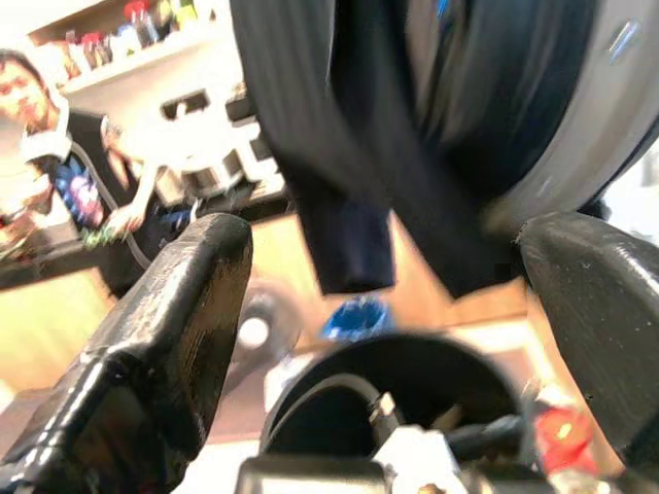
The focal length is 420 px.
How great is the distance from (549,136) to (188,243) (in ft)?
0.708

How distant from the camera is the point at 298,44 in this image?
0.250m

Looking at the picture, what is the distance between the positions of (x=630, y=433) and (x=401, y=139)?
19.8cm

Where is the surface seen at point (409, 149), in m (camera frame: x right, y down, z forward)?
(0.047, -0.055, 0.248)

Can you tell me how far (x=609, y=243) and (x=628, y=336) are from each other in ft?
0.054

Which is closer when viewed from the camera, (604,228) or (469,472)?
(469,472)

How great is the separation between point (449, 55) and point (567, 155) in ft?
0.266

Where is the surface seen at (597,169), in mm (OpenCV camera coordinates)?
(135, -37, 209)

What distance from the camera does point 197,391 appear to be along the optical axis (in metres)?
0.067

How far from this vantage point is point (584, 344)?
0.079 metres

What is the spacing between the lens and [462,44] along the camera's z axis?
21.4cm

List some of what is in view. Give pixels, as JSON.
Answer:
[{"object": "person", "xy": [61, 145]}]

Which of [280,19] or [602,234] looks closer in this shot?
[602,234]

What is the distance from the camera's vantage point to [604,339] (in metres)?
0.072

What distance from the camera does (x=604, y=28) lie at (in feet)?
0.578

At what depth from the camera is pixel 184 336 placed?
6.1 cm

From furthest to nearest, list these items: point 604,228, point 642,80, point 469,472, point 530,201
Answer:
point 530,201
point 642,80
point 604,228
point 469,472

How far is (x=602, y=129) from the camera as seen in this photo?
7.71 inches
